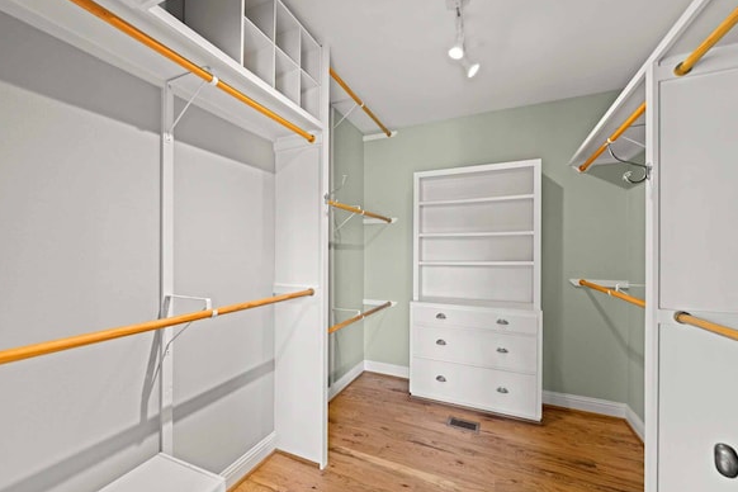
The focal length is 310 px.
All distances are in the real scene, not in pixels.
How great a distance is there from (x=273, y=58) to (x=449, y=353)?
7.58 feet

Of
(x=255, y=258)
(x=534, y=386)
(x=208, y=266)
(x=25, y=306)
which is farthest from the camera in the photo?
(x=534, y=386)

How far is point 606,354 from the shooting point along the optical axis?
93.0 inches

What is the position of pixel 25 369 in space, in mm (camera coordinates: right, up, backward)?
(-997, -361, -913)

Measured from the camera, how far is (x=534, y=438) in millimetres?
2057

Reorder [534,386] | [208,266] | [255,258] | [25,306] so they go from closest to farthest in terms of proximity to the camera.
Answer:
[25,306] < [208,266] < [255,258] < [534,386]

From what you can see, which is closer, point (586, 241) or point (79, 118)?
point (79, 118)

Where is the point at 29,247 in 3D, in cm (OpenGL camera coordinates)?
(-100, -1, -92)

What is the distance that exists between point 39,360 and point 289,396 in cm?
122

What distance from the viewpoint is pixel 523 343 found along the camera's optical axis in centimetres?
227

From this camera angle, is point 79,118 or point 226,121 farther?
point 226,121

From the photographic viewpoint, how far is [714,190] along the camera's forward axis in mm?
984

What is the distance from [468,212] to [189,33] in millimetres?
2347

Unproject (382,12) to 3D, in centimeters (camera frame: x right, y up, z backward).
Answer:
(7, 121, -160)

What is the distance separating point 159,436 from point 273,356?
71cm

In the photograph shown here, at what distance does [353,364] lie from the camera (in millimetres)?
2964

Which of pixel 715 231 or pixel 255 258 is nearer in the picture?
pixel 715 231

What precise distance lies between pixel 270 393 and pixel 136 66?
178cm

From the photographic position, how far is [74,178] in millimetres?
1026

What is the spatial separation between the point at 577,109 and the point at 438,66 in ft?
4.22

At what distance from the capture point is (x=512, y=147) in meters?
2.66

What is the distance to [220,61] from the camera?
3.69 feet

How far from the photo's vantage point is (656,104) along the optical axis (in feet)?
3.48
